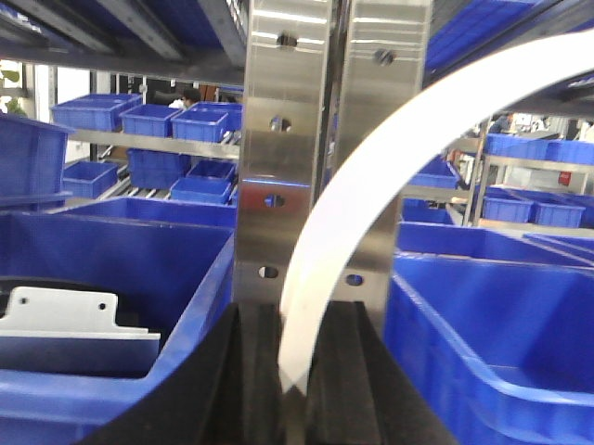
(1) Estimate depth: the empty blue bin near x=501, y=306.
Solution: Around 67.2 cm
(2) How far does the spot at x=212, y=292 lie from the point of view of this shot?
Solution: Around 36.5 cm
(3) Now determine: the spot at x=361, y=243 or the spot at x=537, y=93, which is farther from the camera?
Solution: The spot at x=537, y=93
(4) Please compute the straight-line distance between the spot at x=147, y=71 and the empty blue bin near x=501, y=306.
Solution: Around 80.8 cm
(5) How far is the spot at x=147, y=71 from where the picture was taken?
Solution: Around 98.1 cm
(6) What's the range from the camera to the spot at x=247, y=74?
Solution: Around 26.5 cm
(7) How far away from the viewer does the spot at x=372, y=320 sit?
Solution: Around 28.3 cm
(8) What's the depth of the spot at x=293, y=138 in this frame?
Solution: Around 27.3 cm
